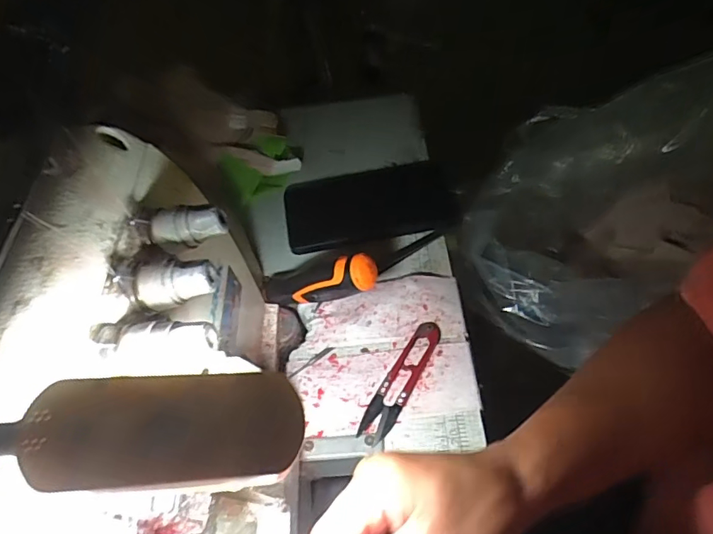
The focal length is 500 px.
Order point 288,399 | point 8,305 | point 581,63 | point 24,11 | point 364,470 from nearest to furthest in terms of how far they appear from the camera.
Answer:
point 288,399
point 8,305
point 364,470
point 24,11
point 581,63

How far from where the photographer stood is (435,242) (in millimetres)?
459

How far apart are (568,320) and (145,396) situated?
0.373 m

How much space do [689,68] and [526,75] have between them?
0.516 feet

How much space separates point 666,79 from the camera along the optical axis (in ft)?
1.645

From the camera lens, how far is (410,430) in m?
0.365

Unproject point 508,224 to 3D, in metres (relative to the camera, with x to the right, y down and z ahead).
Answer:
(0.166, -0.047, 0.546)

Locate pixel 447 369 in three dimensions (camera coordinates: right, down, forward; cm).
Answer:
(7.1, 8.0, 38.9)

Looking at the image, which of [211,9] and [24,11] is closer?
[24,11]

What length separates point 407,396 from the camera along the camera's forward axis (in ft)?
1.232

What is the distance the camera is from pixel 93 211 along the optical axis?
220mm

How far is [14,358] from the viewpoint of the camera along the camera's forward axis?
0.174 metres

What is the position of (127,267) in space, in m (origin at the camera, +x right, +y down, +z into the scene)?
(-0.102, 0.000, 0.223)

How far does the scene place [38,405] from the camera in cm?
14.1

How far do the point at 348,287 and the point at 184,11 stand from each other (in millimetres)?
397

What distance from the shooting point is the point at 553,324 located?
1.429ft

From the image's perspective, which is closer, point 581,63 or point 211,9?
point 211,9

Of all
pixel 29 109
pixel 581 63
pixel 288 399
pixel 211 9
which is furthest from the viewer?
pixel 581 63

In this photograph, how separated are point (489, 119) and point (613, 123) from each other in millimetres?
147

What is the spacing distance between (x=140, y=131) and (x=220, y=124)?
6.9cm

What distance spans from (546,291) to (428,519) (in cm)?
27.3

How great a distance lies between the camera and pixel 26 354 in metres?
0.177

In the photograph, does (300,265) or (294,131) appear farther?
(294,131)
